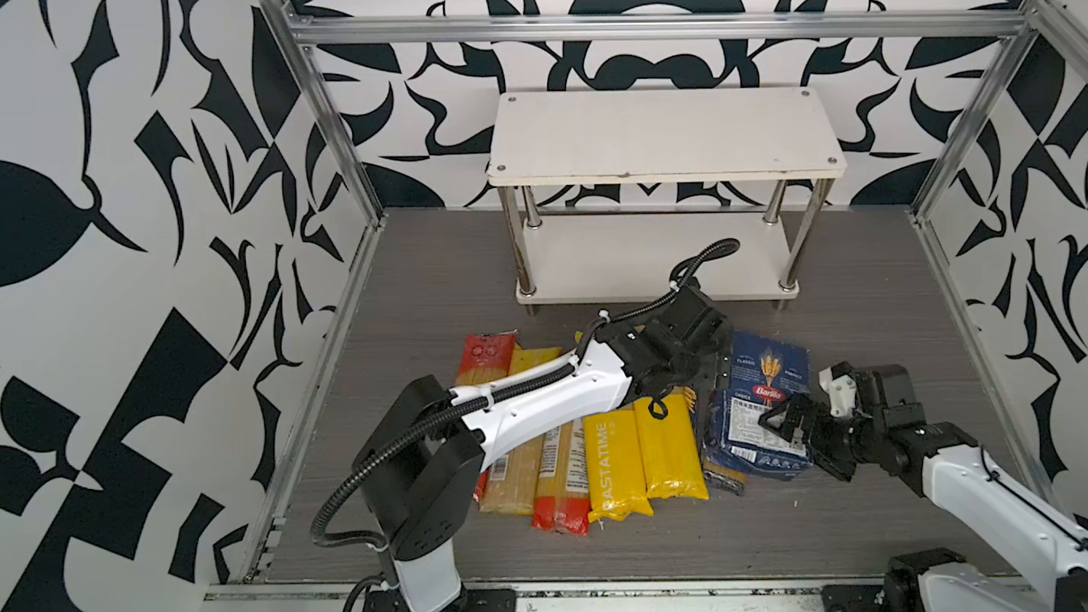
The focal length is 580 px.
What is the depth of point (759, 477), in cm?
85.8
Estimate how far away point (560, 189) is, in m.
1.24
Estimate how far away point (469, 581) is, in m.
0.79
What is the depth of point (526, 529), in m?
0.82
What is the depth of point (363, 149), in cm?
115.9
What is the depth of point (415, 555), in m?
0.48
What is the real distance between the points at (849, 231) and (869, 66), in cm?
36.6
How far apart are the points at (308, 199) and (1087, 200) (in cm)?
125.7
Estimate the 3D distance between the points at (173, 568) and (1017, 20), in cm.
144.5
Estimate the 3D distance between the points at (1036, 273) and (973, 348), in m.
0.19
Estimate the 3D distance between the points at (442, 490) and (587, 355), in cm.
18.6
